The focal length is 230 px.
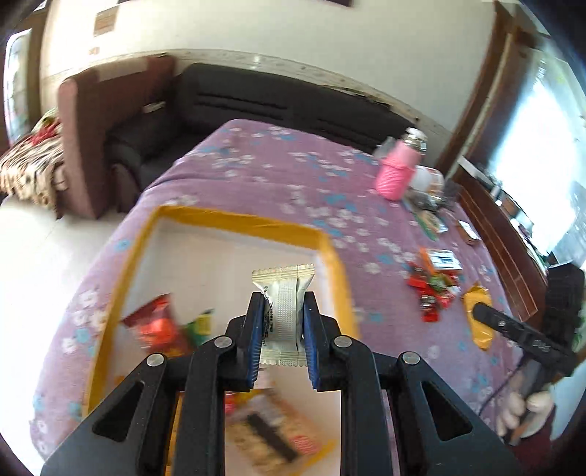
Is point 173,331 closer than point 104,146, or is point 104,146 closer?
point 173,331

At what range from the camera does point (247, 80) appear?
1214mm

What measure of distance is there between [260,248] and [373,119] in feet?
4.91

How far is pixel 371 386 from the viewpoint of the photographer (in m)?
0.05

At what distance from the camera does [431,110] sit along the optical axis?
1.33 metres

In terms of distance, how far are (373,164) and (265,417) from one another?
0.69m

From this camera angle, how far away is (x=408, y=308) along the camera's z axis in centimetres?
29.5

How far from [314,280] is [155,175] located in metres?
1.06

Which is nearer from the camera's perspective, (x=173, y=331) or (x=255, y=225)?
(x=173, y=331)

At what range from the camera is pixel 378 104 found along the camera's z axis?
4.421 ft

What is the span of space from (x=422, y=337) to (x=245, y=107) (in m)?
1.50

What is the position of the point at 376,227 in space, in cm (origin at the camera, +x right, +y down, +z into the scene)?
(17.9, -2.4, 40.2)

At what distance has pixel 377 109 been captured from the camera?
1.31 meters

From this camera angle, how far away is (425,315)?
0.948ft

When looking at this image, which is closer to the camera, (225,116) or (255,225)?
(255,225)

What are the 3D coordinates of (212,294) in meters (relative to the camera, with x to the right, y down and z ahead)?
(-0.075, 0.059, 0.231)

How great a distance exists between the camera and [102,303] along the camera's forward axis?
0.18m

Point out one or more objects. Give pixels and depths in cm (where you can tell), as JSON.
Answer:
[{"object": "pink bottle", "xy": [397, 168], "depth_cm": 45.4}, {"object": "green-yellow packet", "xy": [201, 324], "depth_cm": 17.6}, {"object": "silver-white snack packet", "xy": [282, 304]}, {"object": "yellow-rimmed box", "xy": [234, 220], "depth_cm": 27.7}, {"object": "cracker pack", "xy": [271, 439]}, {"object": "red packet", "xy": [156, 326], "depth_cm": 14.0}]
